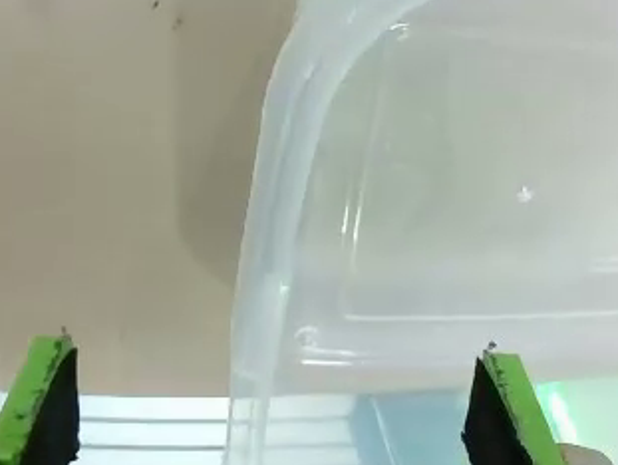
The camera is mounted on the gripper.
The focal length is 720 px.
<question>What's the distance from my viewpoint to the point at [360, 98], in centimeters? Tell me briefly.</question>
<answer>Close to 21.9 centimetres.</answer>
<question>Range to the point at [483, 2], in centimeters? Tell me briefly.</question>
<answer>The camera is 20.8 centimetres from the point at [483, 2].</answer>
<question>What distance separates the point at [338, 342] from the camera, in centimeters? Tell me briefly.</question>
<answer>Maybe 27.3 centimetres.</answer>
